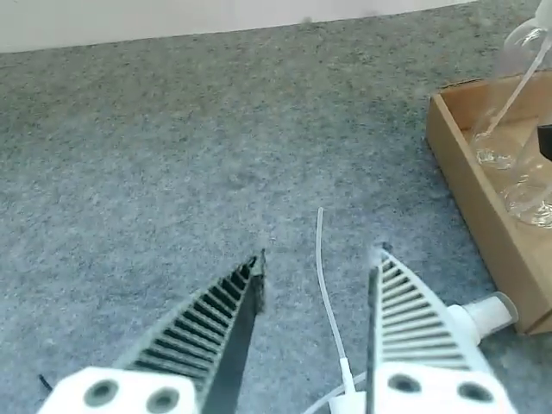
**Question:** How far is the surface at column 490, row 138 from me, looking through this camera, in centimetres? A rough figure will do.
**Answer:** 28 cm

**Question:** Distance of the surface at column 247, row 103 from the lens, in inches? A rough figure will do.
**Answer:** 13 in

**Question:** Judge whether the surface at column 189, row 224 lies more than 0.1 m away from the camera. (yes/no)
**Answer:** yes

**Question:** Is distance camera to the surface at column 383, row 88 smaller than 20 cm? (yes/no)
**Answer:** no

